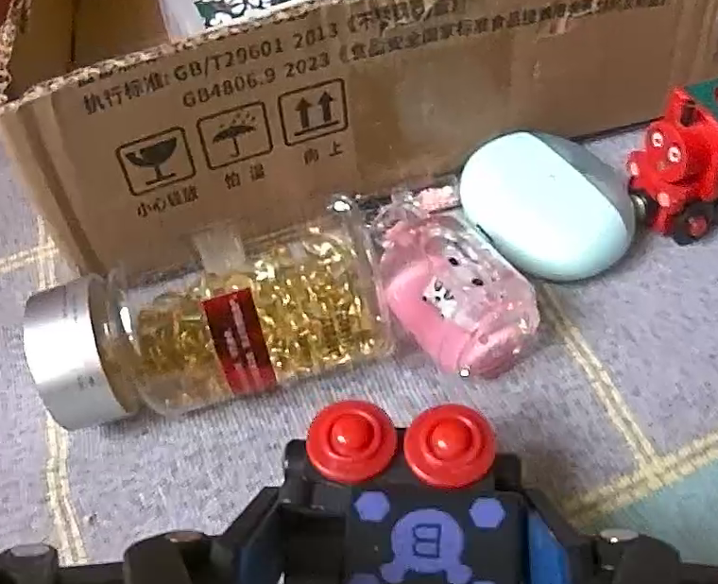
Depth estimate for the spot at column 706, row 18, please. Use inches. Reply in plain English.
In this image, the depth of the spot at column 706, row 18 is roughly 8.7 in.
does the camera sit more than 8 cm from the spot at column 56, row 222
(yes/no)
yes
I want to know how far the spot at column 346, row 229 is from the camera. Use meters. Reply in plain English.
The estimated depth of the spot at column 346, row 229 from the camera is 0.191 m.
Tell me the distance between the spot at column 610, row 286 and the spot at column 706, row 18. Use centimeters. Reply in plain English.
Going straight from the spot at column 610, row 286 to the spot at column 706, row 18 covers 11.2 cm.
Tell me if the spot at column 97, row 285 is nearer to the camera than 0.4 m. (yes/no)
yes
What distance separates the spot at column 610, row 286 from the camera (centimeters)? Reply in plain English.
The spot at column 610, row 286 has a depth from the camera of 20.9 cm.
